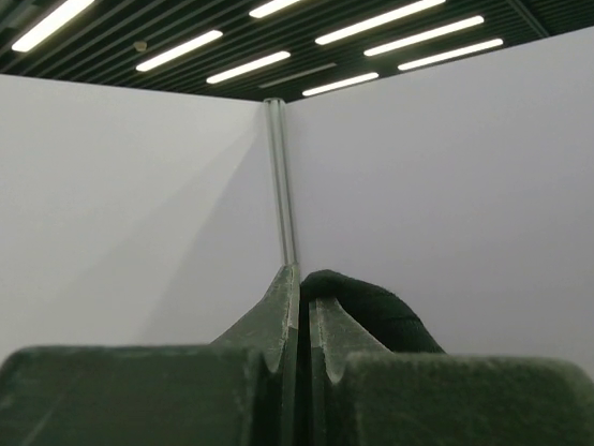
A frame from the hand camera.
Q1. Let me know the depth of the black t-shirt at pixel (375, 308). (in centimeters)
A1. 13.4

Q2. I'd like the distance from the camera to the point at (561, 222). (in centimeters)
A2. 62.8

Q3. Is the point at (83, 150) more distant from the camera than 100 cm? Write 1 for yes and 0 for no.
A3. 0

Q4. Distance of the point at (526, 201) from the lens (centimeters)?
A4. 65.3

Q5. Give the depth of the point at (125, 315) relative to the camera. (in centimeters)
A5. 66.8

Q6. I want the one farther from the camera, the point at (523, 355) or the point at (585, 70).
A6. point at (523, 355)

